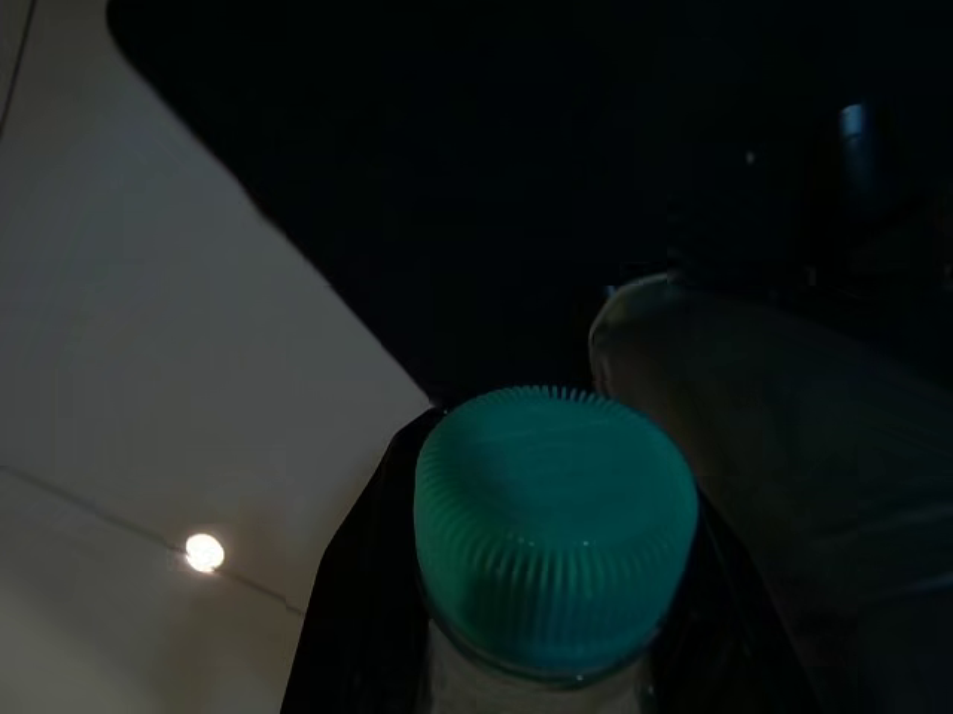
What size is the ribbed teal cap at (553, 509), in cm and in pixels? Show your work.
Physical span ≈ 3.2 cm
Endpoints: (527, 667), (573, 393)
Span in pixels = √((573 - 527)² + (667 - 393)²) = 278 px
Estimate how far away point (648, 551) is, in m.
0.062
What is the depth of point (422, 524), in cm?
6.7
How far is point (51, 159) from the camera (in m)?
0.791
